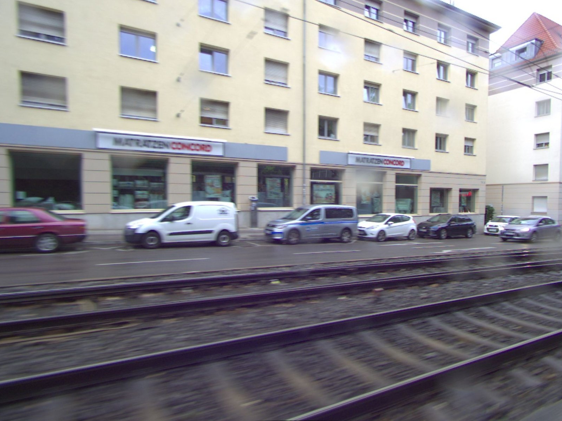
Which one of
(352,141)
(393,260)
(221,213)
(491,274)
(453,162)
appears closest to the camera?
(491,274)

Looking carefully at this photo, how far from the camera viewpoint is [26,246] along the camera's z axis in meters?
11.3

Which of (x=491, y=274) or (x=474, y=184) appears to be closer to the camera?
(x=491, y=274)

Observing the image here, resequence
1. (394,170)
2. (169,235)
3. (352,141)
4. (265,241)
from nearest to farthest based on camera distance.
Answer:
(169,235)
(265,241)
(352,141)
(394,170)

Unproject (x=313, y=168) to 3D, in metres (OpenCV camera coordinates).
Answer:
(2.07, -2.54, 21.76)

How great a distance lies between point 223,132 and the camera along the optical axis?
19224 mm

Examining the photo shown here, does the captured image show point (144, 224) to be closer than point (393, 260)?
No

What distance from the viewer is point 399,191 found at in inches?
2538

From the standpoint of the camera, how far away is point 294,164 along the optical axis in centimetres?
2144

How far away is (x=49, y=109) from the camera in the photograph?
15.6 m

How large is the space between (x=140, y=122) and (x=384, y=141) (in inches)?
636

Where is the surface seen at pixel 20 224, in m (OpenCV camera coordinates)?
(-8.08, 0.41, 11.16)

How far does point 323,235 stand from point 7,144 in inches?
556

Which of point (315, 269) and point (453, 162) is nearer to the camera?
point (315, 269)

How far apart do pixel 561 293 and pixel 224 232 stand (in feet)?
36.1

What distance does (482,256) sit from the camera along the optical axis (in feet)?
34.6

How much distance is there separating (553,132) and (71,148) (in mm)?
38170

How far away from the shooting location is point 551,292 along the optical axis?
20.4 feet

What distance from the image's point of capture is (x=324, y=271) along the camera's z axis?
7.84 m

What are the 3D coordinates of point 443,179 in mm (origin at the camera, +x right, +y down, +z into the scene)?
(13411, -2498, 27944)

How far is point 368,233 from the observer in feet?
59.7

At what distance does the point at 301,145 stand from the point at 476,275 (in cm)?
1519

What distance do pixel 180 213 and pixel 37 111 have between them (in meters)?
8.03
